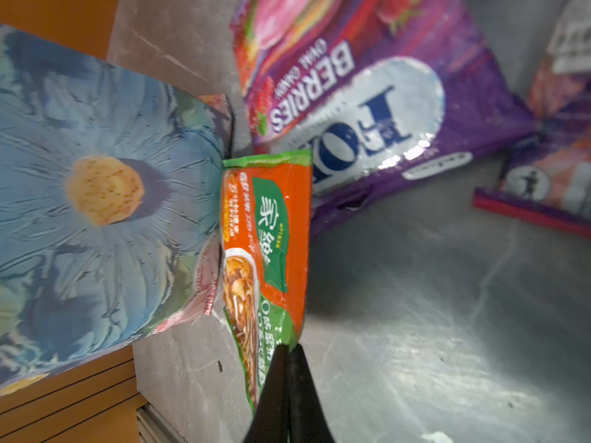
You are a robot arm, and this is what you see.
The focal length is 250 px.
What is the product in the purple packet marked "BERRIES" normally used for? Eating as a sweet
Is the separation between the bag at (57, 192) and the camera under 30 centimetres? yes
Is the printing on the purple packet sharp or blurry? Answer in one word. Blurry
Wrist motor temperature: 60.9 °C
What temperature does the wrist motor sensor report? The wrist motor sensor reports 60.9 °C.
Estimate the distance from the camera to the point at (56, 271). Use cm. approximately 12.1 centimetres
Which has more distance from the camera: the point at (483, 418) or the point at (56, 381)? the point at (56, 381)
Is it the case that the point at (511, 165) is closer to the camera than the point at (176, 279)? yes
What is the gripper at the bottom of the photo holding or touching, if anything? The dark gripper tips seem to be at the lower end of the small orange and green packet.
